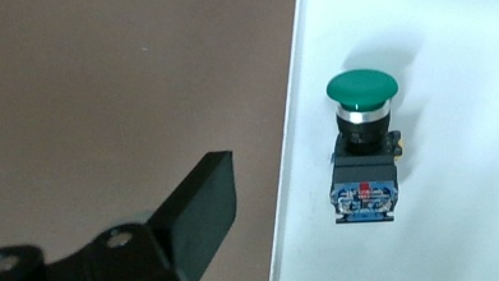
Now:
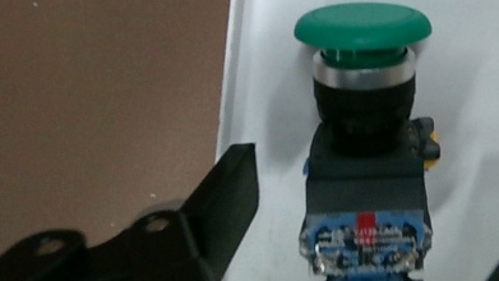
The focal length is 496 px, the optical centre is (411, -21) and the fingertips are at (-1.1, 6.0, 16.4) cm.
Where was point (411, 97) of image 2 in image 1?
[388, 123]
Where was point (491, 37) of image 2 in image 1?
[433, 89]
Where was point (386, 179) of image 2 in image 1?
[374, 166]
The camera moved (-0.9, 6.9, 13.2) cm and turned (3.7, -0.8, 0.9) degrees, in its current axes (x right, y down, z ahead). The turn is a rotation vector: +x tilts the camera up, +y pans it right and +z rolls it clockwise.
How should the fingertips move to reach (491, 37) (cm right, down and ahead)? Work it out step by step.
Match in image 1: (433, 89)
Lens distortion: small
Without the rotation = (433, 89) rotated by (-3.7, 0.8, -0.9) degrees = (442, 123)
Disparity in y = 123 - 37 = 86 px
Pixels from centre = 123 - (-21) = 144 px
Depth = (focal length * move down - pixels from centre * move ahead) / disparity = (496 * 6.9 - 144 * 13.2) / 86 = (3422.4 - 1900.8) / 86 = 1521.6 / 86 = 17.7 cm
Right of the camera = (x - centre x) * depth / focal length = (491 - 411) * 17.7 / 496 = 2.9 cm
Down from the camera = (y - centre y) * depth / focal length = (37 - (-21)) * 17.7 / 496 = 2.1 cm
Offset = (right, down, depth) - fingertips = (2.9, 2.1, 17.7) - (-1.1, 6.0, 16.4) = (4.0, -3.9, 1.3) cm
Between the fingers? no
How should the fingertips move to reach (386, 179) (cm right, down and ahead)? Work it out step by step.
Match in image 1: (374, 166)
Lens distortion: small, but the point shifts too little to triangulate reliably
Estimated depth: about 14.2 cm
Right of the camera = (x - centre x) * depth / focal length = (386 - 411) * 14.2 / 496 = -0.7 cm
Down from the camera = (y - centre y) * depth / focal length = (179 - (-21)) * 14.2 / 496 = 5.7 cm
Offset = (right, down, depth) - fingertips = (-0.7, 5.7, 14.2) - (-1.1, 6.0, 16.4) = (0.4, -0.3, -2.2) cm
Between the fingers? yes
